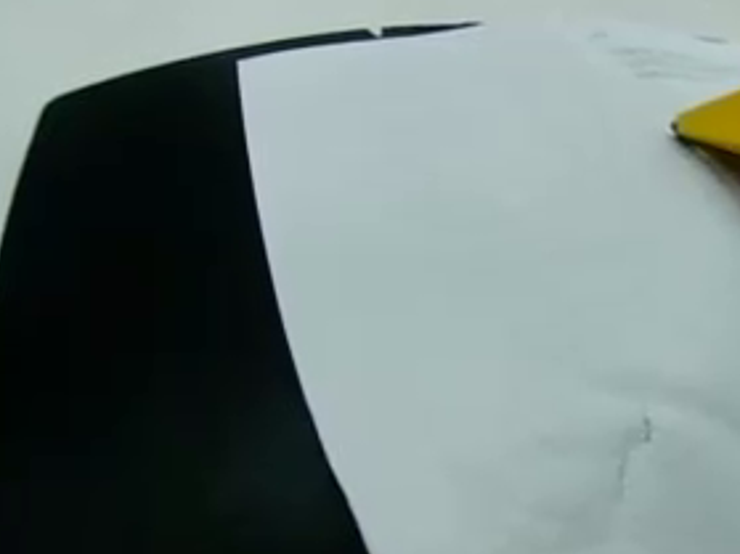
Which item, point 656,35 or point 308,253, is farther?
point 656,35

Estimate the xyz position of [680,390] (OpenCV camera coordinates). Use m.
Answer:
(0.089, 0.032, 0.141)

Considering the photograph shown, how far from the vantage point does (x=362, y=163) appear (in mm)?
211

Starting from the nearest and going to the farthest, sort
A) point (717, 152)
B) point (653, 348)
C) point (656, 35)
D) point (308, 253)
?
1. point (653, 348)
2. point (308, 253)
3. point (717, 152)
4. point (656, 35)

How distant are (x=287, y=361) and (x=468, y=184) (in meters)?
0.094

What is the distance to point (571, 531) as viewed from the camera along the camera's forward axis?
0.118m

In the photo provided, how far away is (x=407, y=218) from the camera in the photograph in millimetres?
190

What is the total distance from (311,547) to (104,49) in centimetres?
31.0

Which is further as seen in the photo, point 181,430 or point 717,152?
point 717,152

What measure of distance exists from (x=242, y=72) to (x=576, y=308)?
0.648 feet

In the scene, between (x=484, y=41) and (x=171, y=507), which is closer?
(x=171, y=507)

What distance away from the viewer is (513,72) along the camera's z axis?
25.9 cm

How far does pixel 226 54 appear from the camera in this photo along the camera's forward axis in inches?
10.93

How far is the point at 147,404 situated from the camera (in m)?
0.147

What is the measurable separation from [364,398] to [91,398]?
0.272 feet

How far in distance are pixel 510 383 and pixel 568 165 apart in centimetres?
10.5

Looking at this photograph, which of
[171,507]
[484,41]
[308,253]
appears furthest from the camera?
[484,41]

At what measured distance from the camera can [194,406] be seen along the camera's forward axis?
0.147 m

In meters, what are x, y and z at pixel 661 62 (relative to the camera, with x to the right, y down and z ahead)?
(0.160, -0.133, 0.280)

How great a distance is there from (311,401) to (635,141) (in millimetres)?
178

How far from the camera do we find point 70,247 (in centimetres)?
18.8

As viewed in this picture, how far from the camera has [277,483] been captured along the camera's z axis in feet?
0.435

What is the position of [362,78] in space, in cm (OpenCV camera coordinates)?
(-0.8, -9.3, 25.4)
